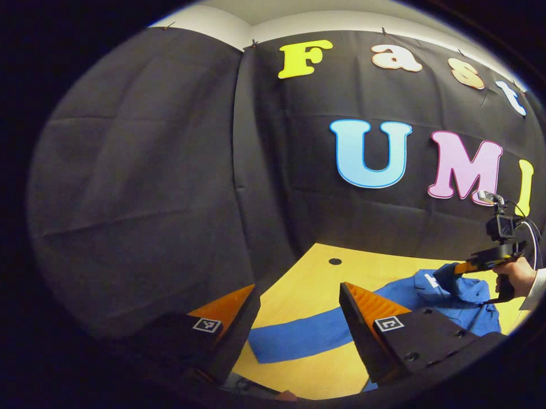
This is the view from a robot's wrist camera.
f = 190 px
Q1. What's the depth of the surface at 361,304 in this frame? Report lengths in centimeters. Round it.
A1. 9 centimeters

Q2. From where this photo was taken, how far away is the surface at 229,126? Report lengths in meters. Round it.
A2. 0.78 meters

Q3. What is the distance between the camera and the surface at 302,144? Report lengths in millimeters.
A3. 767 millimeters

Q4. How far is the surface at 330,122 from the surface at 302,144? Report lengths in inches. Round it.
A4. 7 inches

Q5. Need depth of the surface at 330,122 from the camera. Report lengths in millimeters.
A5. 675 millimeters

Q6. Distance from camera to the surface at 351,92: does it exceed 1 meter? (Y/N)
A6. N

